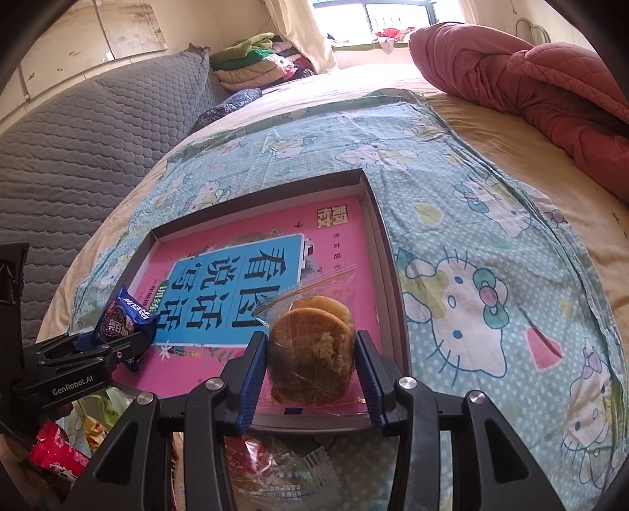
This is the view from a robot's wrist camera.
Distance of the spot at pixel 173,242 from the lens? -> About 29.3 centimeters.
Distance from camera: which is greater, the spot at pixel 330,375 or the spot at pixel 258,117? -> The spot at pixel 258,117.
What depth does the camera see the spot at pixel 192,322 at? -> About 19.1 centimeters.
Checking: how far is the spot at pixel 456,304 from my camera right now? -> About 14.5 centimeters.
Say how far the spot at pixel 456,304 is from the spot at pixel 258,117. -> About 75.5 centimeters.
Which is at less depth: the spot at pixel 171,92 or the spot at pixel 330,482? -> The spot at pixel 330,482.
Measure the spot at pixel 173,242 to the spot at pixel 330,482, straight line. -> About 32.3 centimeters.
